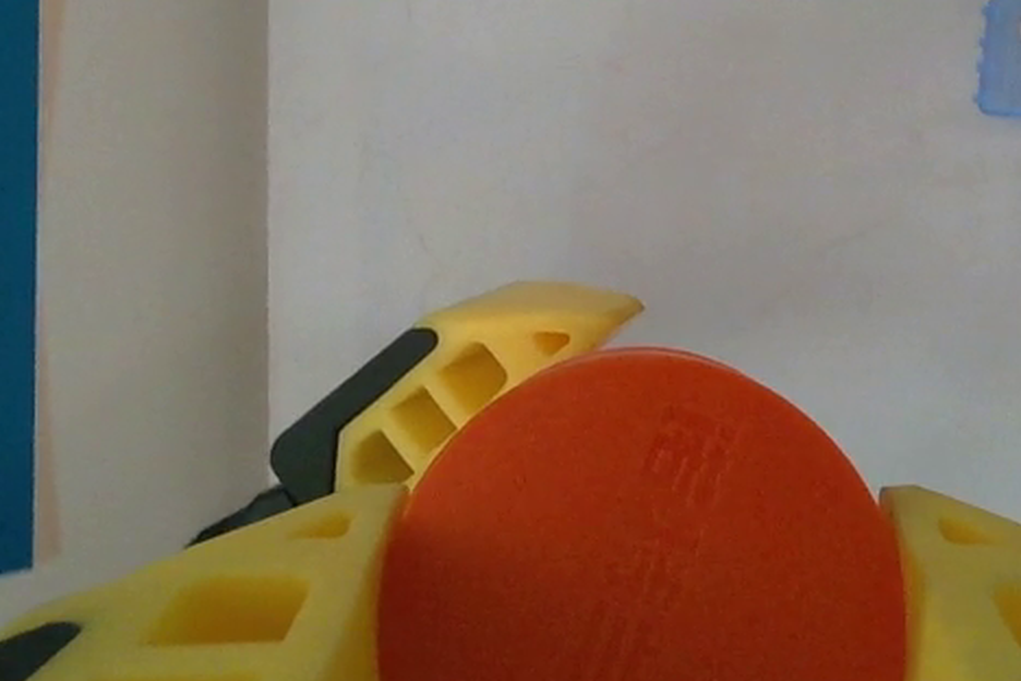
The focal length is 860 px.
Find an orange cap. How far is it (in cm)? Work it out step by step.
Location: (638, 562)
Edges: (387, 551), (897, 551)
Size in the image = 897 - 387 = 510 px
Real size ≈ 4.7 cm
Depth = focal length · real size / size in the image = 860 · 4.7 / 510 = 7.9 cm
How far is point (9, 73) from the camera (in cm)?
57.5
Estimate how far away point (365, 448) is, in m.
0.154
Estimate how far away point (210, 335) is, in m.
0.663
